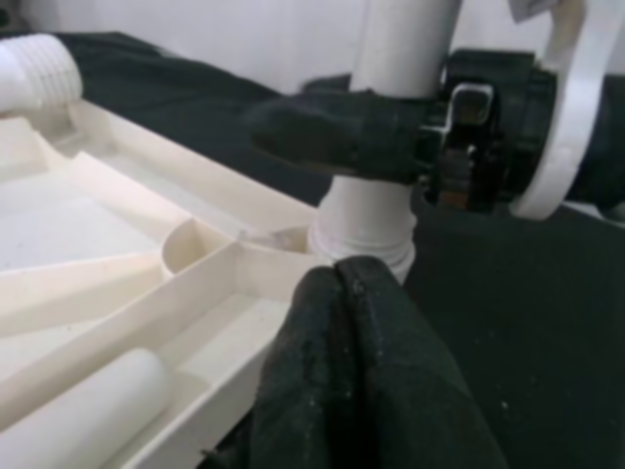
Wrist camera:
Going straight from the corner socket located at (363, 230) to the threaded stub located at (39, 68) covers 26.3 cm.
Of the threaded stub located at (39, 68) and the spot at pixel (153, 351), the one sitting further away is the threaded stub located at (39, 68).
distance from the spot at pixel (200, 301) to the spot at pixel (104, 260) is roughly 4.9 cm
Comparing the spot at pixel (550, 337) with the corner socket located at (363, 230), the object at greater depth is the spot at pixel (550, 337).
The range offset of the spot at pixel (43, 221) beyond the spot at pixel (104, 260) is 4.2 cm.
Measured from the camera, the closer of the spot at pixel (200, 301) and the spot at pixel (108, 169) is the spot at pixel (200, 301).
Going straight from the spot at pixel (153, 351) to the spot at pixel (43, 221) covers 12.0 cm.
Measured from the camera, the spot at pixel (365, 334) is 6.6 cm away.
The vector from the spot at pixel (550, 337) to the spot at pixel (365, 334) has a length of 19.5 cm.
